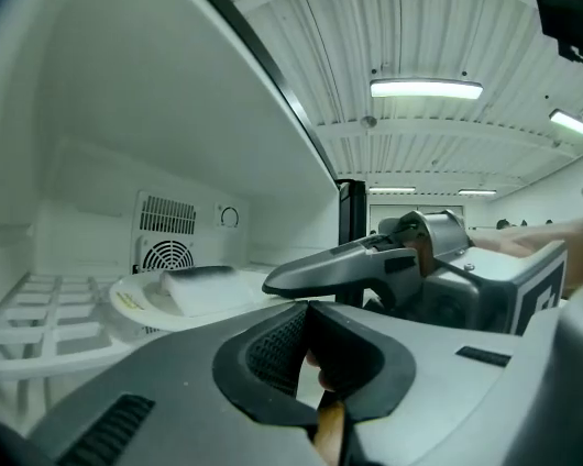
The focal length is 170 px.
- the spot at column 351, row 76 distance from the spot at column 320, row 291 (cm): 316
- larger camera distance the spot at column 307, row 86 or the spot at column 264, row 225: spot at column 307, row 86
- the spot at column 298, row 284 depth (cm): 11
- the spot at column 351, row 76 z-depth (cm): 186
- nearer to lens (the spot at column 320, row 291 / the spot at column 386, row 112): spot at column 320, row 291
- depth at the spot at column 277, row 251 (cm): 38
